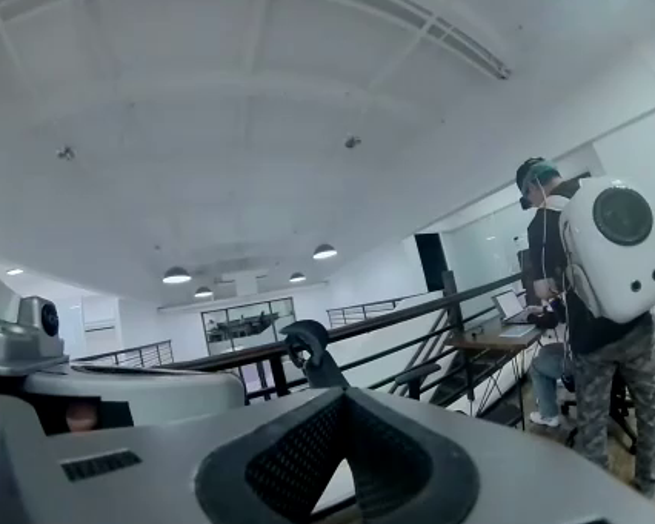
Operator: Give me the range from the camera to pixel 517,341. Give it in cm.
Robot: The depth is 100.0 centimeters.
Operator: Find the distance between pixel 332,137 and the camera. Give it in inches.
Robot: 135.6 inches.
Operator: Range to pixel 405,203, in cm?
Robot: I'd say 425.0 centimeters.
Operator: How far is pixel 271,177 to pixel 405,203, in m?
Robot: They're about 2.514 meters apart.
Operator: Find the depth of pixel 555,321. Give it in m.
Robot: Roughly 0.960 meters.
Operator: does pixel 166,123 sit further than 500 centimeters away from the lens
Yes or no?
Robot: no
